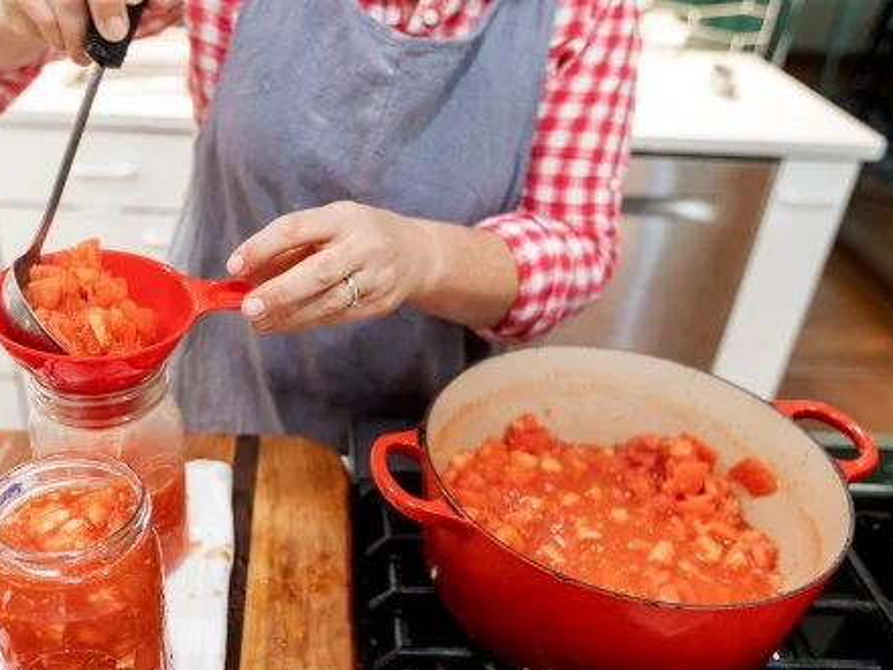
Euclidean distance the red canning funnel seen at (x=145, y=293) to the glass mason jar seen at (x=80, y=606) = 0.22 m.
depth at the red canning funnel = 0.82 m.
